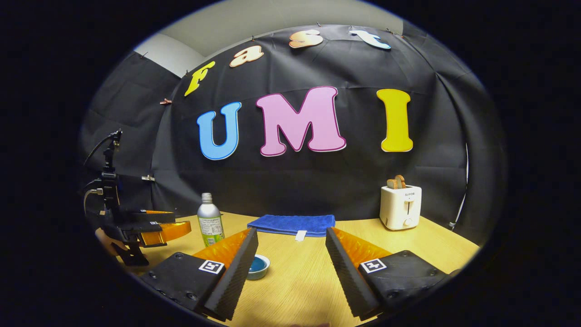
[request] how much further back is the spot at pixel (262, 114) compared to the spot at pixel (208, 236)
[reply] My estimate is 14.5 in.
[request] Need depth of the spot at pixel (214, 257) from the camera.
[reply] Estimated at 2.9 in.
[request] What's the z-distance of the teacup at (258, 266) from the camera?
[reply] It's roughly 9.1 in from the lens.
[request] How far does the camera sit from the spot at pixel (281, 184)?
[reply] Roughly 26.6 in from the viewpoint.
